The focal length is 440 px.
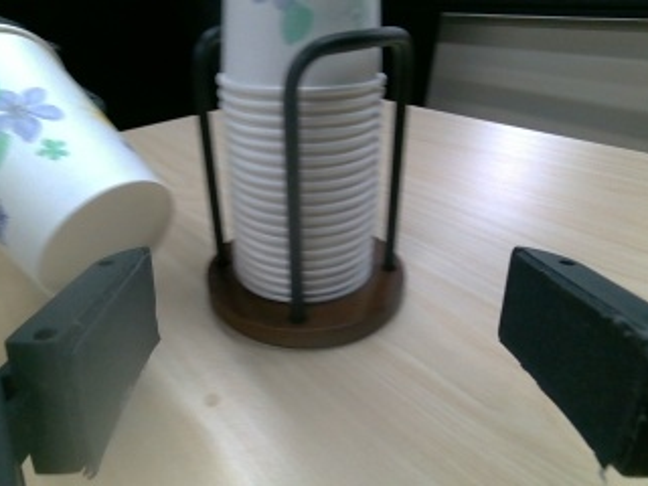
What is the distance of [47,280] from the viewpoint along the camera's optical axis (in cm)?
13.5

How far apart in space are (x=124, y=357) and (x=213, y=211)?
15.3 cm

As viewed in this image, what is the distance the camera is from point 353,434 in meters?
0.16

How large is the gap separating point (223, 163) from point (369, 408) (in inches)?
11.63

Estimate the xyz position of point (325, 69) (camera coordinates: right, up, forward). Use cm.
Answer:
(0.0, 6.4, 16.3)

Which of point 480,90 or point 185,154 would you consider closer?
point 185,154

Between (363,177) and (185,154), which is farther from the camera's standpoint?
(185,154)

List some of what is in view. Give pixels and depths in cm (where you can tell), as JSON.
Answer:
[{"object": "table", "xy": [509, 191], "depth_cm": 35.3}, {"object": "wire holder", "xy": [306, 294]}, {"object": "flowered cup", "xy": [33, 152], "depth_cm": 12.9}]

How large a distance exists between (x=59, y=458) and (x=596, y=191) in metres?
0.39

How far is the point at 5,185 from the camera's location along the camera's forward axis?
0.420 feet

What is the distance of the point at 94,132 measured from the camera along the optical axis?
141 mm

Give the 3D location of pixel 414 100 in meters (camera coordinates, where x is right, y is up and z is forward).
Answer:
(0.295, 0.474, 1.484)

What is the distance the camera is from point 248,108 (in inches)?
6.69

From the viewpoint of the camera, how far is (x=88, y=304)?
0.07m

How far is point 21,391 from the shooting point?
0.191 feet

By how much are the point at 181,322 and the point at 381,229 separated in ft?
0.48

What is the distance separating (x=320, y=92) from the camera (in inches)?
6.49

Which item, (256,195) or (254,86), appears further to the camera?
(256,195)
